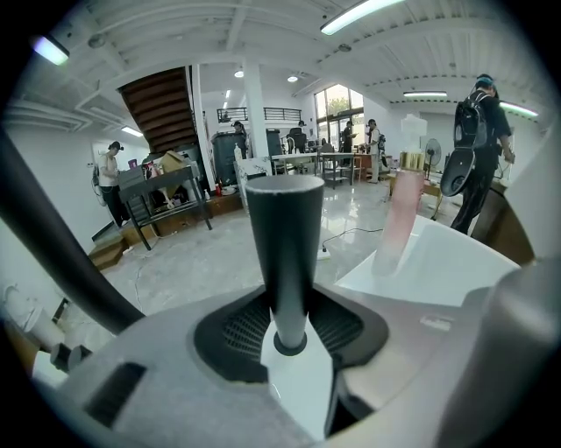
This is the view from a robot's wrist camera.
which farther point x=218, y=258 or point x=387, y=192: Point x=387, y=192
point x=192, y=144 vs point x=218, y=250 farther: Point x=192, y=144
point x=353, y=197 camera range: 2.33 m
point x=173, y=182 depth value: 1.25 m
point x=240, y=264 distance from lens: 1.10 m
